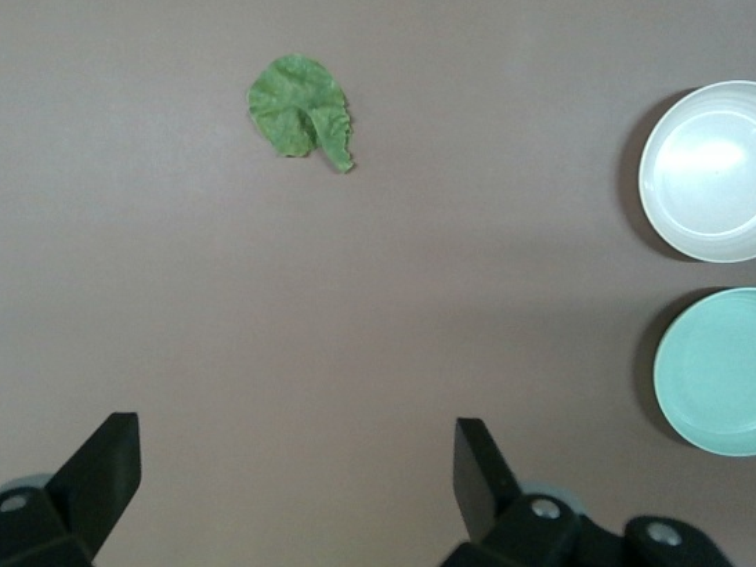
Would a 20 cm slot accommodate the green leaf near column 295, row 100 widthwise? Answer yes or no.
yes
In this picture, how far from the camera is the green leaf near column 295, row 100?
~60.7 cm
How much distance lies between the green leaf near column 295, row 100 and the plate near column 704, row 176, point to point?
~47.2 cm
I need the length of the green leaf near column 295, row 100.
~14.7 cm
